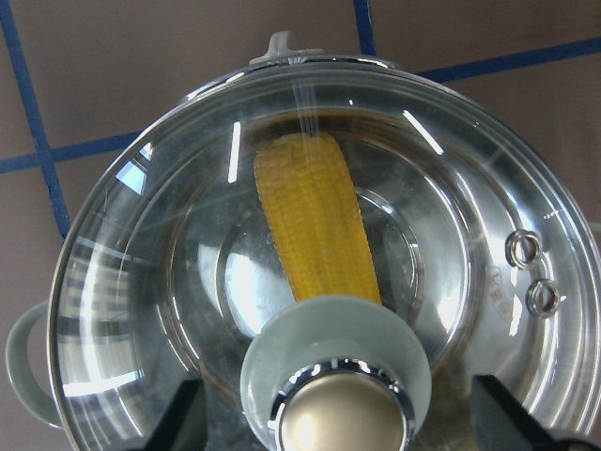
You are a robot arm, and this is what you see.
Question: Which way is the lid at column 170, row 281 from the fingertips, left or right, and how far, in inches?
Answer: left by 3 in

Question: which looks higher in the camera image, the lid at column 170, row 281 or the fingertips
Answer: the lid at column 170, row 281

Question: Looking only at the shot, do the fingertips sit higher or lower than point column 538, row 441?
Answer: higher

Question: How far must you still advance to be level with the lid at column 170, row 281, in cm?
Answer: 9 cm

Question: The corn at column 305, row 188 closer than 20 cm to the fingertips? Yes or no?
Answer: yes

